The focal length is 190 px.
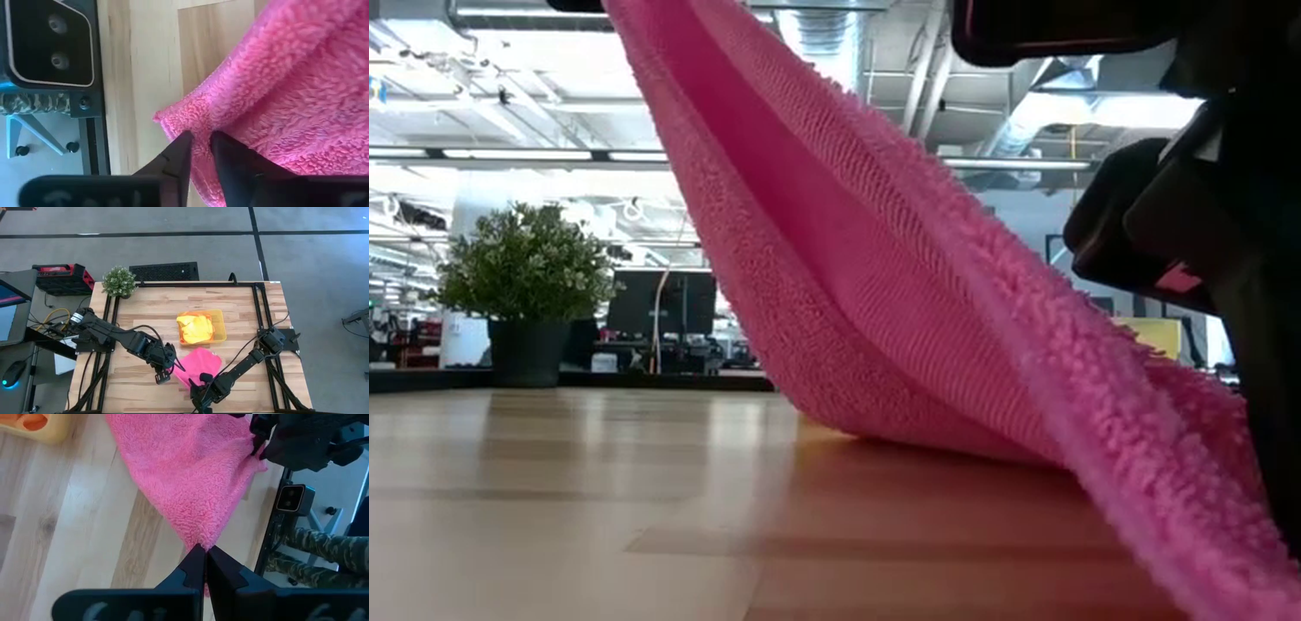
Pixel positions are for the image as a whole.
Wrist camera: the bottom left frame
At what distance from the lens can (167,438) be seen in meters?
0.25

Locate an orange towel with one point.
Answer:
(31,420)

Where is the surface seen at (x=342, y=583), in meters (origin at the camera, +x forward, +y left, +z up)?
(0.778, -0.659, -0.270)

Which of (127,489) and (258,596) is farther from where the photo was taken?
(127,489)

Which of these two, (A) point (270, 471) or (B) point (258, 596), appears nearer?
(B) point (258, 596)

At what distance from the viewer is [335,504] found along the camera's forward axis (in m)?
1.44

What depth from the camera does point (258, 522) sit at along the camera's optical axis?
1.076 feet

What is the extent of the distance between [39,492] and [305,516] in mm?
377

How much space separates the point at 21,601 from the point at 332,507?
177.2 cm

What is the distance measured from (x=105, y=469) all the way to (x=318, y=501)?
1582 millimetres

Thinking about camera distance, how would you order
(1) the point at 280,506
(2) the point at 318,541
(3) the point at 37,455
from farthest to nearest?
1. (2) the point at 318,541
2. (1) the point at 280,506
3. (3) the point at 37,455

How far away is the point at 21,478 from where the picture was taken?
228 millimetres

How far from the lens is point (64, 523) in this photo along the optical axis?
0.25 m

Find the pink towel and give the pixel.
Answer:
(199, 536)

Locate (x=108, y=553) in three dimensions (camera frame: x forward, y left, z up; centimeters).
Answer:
(26.4, 11.0, -4.8)

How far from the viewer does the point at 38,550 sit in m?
0.24

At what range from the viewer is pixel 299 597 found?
1.37 inches

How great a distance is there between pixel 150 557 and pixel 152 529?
43mm

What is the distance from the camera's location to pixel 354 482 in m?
1.47
